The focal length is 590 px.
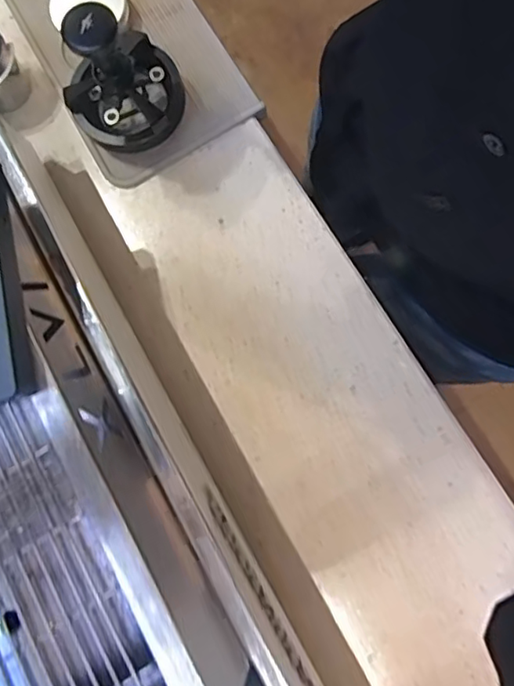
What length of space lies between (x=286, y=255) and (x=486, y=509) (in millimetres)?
219

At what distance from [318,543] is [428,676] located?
9.7 centimetres

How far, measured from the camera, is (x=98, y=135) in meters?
0.416

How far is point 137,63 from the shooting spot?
1.331 ft

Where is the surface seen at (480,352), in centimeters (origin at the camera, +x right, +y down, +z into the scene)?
(17.9, 0.0, 50.1)

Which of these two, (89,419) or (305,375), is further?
(305,375)

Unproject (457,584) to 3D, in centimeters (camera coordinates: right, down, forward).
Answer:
(13.1, 14.8, 45.3)

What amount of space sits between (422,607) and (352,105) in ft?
1.117

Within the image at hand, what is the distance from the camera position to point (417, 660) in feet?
1.490

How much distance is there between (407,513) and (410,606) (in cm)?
5.5

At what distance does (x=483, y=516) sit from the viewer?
0.455 metres

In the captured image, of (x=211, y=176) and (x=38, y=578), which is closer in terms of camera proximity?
(x=38, y=578)

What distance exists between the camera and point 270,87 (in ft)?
3.849

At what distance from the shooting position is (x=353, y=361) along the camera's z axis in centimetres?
46.1

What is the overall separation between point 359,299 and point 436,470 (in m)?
0.128

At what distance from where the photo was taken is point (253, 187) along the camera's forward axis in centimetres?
46.1

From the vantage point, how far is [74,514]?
0.306 metres

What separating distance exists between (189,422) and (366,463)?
131 mm

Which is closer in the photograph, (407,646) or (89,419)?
(89,419)

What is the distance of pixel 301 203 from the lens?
1.508ft

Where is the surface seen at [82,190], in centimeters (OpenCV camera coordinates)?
(-14.2, -12.5, 45.7)
